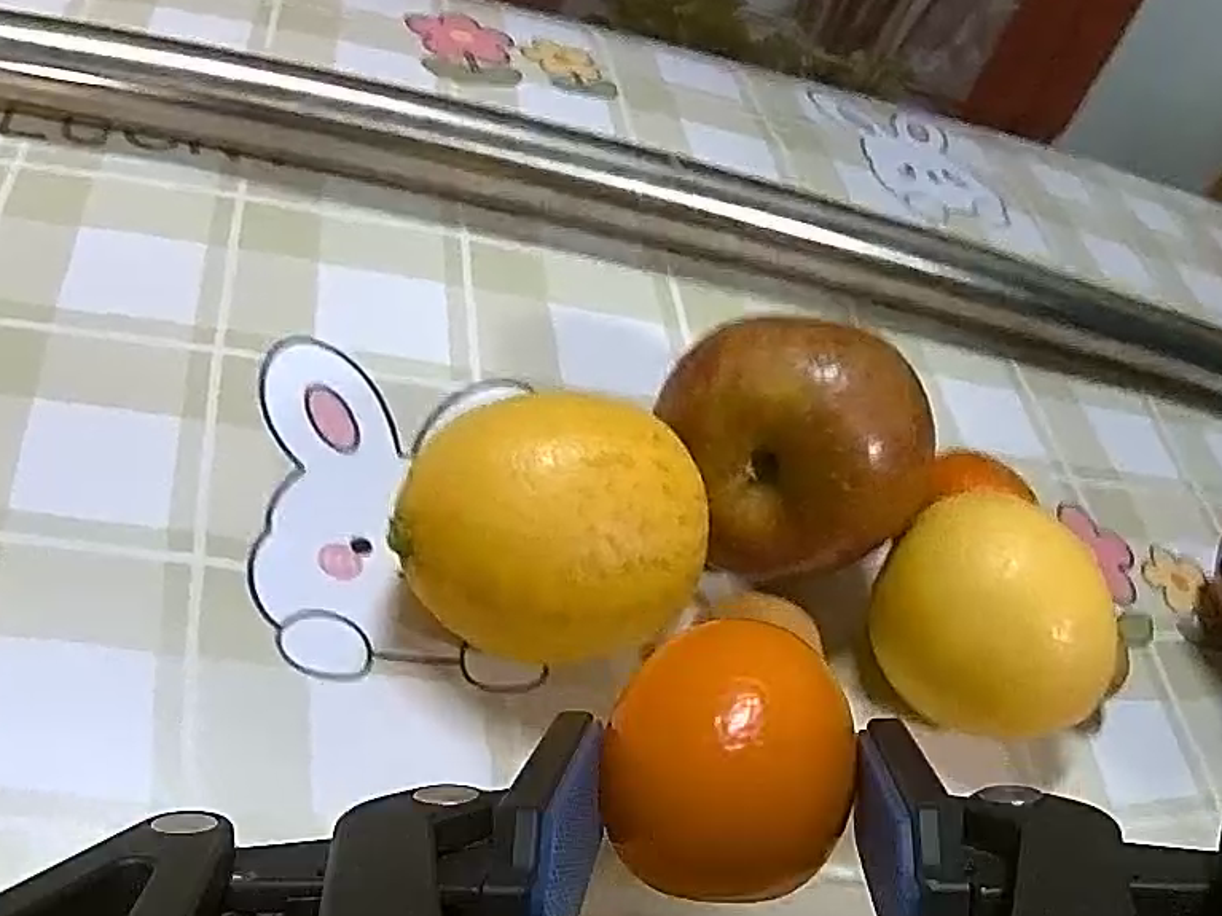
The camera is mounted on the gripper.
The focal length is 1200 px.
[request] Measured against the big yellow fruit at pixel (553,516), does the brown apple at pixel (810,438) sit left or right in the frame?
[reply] right
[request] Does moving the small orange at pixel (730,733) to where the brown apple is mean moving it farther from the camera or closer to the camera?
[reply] farther
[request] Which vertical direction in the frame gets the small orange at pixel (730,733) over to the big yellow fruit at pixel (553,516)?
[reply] up
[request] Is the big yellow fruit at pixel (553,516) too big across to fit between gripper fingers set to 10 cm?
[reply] No.
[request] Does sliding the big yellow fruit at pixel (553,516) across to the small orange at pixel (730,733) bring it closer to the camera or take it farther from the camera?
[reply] closer
